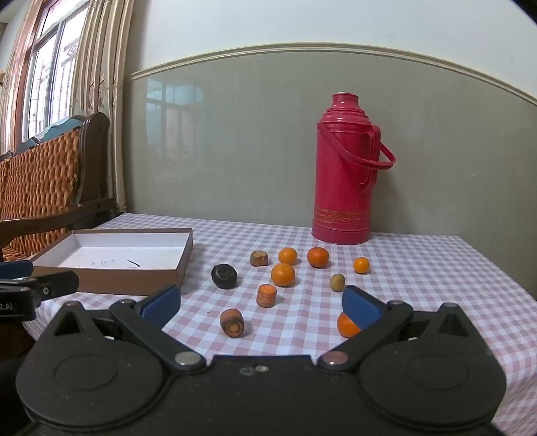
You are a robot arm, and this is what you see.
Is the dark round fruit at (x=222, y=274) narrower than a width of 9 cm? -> yep
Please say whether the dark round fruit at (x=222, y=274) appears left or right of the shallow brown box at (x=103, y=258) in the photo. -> right
